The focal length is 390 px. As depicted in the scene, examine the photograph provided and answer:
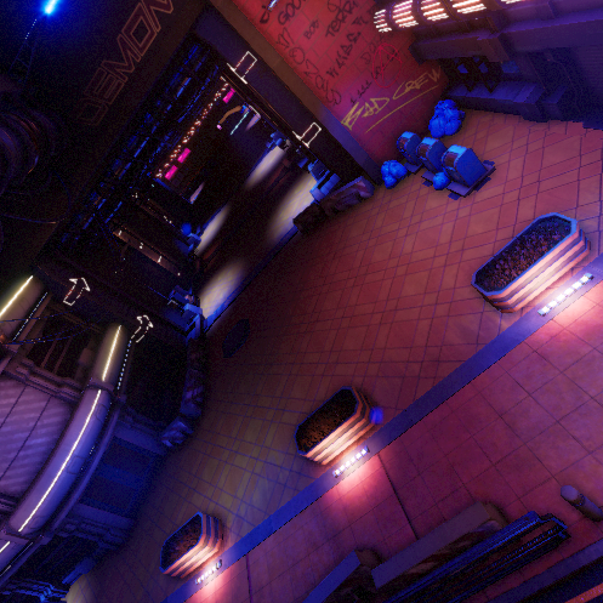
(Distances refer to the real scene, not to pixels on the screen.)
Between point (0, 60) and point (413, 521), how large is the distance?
19.8 meters

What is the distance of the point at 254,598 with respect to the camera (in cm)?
982

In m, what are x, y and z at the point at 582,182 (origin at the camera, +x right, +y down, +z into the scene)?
(6.70, -2.84, 10.04)

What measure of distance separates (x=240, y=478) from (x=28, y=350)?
10.8 meters

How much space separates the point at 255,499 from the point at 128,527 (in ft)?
27.0

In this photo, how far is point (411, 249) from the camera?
13.2 metres

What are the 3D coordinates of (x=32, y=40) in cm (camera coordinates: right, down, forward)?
(-986, -952, 1356)

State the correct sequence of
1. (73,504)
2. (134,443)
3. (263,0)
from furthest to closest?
1. (134,443)
2. (73,504)
3. (263,0)

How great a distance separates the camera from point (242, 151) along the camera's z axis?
145 ft

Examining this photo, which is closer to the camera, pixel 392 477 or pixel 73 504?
pixel 392 477

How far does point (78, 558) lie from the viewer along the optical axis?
16.6 metres

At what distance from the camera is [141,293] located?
2379 cm

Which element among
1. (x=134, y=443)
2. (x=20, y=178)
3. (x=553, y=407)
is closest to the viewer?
(x=553, y=407)

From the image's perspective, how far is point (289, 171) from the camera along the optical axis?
27.3 meters

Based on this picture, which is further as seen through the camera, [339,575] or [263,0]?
[263,0]

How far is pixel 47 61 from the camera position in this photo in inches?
548

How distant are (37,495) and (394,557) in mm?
12902

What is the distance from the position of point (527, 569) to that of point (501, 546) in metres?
0.91

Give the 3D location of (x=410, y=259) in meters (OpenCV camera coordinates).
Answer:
(3.47, -1.36, 12.95)

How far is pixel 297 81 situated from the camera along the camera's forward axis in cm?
1434

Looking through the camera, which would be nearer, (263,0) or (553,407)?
(553,407)

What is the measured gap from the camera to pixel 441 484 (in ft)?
27.1

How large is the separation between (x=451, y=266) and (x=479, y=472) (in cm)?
570
